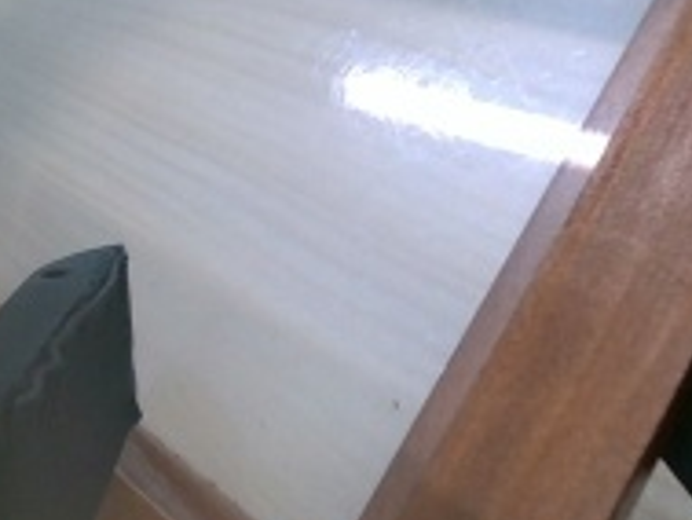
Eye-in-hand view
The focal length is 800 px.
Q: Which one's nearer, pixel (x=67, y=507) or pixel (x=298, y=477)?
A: That would be pixel (x=67, y=507).
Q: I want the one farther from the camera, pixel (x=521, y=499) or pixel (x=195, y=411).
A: Pixel (x=195, y=411) is deeper.
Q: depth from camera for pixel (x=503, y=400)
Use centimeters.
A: It's 7.6 centimetres away.
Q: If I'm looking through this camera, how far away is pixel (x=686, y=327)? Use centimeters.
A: Estimated at 7.2 centimetres.
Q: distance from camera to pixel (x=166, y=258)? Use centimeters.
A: The camera is 19.4 centimetres from pixel (x=166, y=258).
